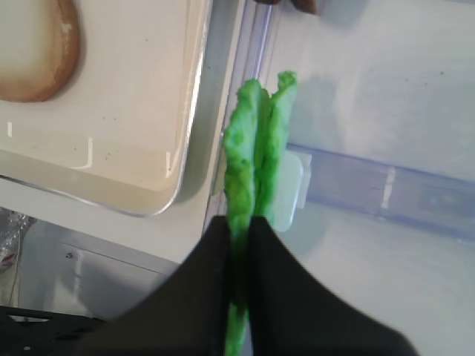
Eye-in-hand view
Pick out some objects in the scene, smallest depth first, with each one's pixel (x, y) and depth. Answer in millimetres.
brown food piece: [39, 39], 235 mm
beige plastic tray: [117, 135], 249 mm

